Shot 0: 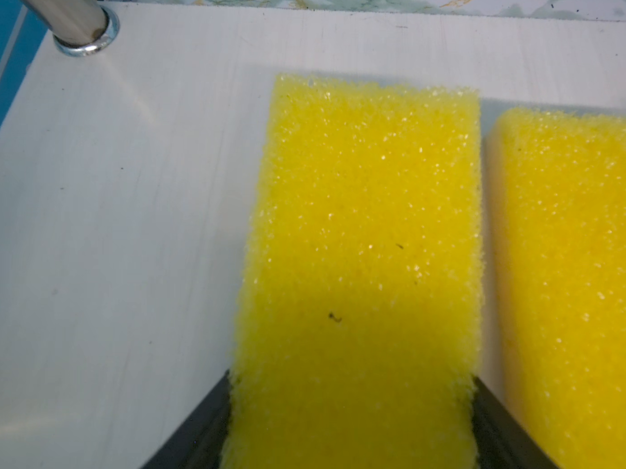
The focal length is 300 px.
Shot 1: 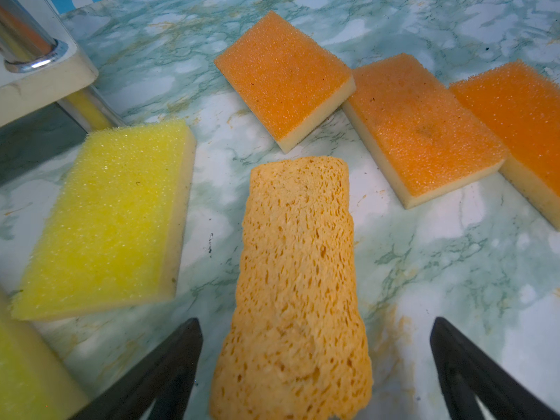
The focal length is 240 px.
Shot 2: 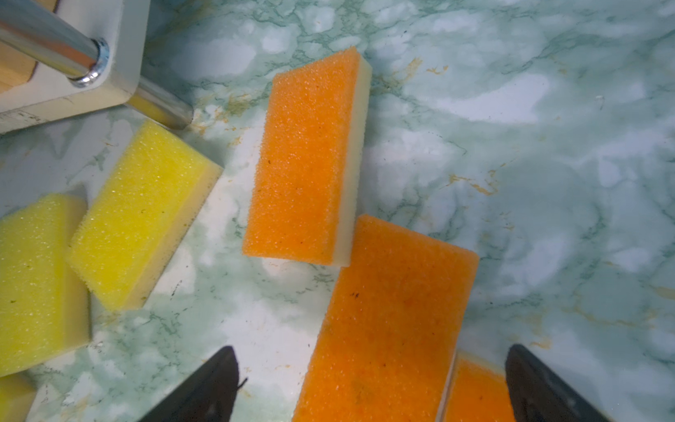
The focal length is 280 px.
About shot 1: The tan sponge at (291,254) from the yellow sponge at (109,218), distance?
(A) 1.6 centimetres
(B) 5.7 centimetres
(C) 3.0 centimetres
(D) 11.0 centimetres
(D) 11.0 centimetres
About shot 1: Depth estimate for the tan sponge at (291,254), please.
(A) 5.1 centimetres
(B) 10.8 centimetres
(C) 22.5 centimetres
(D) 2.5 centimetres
(B) 10.8 centimetres
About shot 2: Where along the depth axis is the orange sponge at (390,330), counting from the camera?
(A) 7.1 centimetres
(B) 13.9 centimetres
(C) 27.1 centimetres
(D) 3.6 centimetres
(B) 13.9 centimetres
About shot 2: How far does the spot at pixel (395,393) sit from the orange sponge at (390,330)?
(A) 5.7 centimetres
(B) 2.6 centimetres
(B) 2.6 centimetres
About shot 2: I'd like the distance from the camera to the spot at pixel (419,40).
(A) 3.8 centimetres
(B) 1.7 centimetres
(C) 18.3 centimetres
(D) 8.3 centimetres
(C) 18.3 centimetres
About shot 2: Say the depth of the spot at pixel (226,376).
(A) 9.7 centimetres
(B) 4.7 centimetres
(A) 9.7 centimetres
